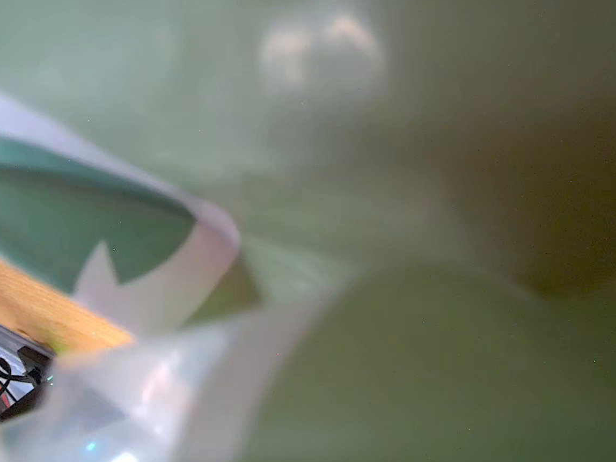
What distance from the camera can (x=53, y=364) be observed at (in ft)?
1.381

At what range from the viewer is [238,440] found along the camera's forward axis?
6.88 inches

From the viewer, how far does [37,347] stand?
17.19 inches

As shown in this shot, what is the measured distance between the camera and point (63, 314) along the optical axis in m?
0.358

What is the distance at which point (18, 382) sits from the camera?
1.489ft

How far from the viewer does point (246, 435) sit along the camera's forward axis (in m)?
0.174
